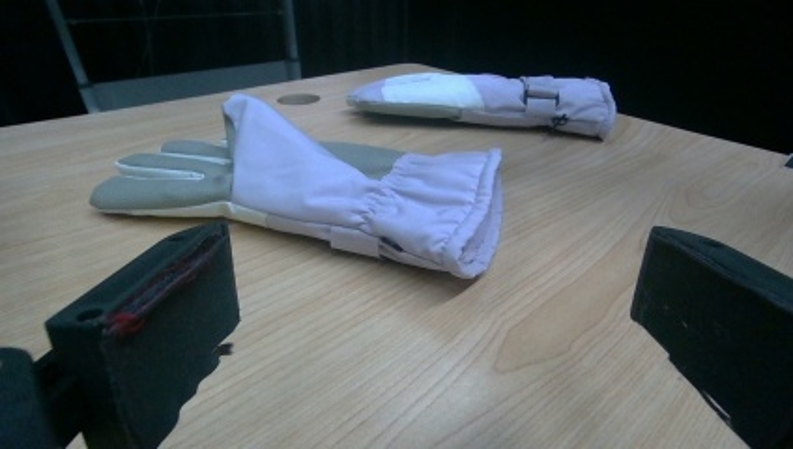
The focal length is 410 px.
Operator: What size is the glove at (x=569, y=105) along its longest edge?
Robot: ~23 cm
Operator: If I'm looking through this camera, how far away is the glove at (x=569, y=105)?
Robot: ~37 cm
